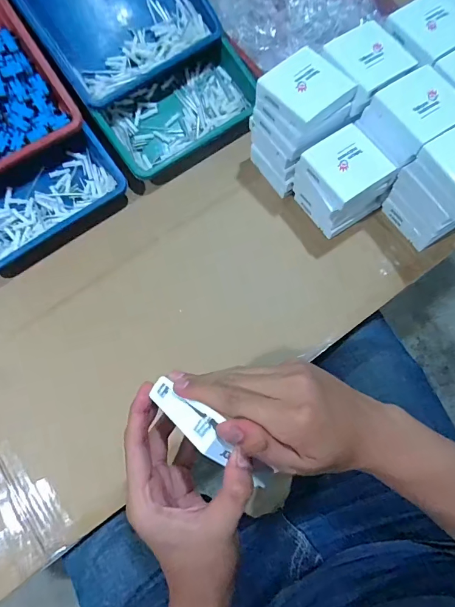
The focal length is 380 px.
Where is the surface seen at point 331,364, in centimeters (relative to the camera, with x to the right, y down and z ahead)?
(14.2, 8.3, 51.5)

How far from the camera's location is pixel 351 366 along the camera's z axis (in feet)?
1.680

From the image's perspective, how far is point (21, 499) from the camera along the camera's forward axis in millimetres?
463

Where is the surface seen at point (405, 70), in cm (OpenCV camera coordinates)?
(21.2, -27.7, 45.0)

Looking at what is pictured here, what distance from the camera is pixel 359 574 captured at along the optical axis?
354mm

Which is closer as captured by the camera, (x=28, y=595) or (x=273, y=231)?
(x=273, y=231)

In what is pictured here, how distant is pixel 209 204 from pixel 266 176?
95mm

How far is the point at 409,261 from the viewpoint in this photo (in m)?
0.550

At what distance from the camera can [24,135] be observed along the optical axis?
20.50 inches

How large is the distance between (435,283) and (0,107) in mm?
1259

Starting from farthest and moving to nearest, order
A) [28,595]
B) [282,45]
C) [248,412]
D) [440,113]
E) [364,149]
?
[28,595], [282,45], [364,149], [440,113], [248,412]

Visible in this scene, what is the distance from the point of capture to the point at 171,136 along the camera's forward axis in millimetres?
575

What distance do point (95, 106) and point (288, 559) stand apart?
0.616 m

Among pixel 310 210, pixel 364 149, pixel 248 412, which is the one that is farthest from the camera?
pixel 310 210

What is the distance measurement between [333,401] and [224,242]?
33.8 centimetres

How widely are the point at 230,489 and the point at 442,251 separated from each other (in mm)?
477

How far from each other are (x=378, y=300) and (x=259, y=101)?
0.310m

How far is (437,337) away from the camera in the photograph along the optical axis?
49.31 inches

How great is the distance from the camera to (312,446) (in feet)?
0.835

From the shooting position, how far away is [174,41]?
557 millimetres

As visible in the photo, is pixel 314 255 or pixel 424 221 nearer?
pixel 424 221

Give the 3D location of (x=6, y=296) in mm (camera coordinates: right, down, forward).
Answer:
(-322, -10, 551)

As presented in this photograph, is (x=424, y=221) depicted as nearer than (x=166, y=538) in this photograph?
No
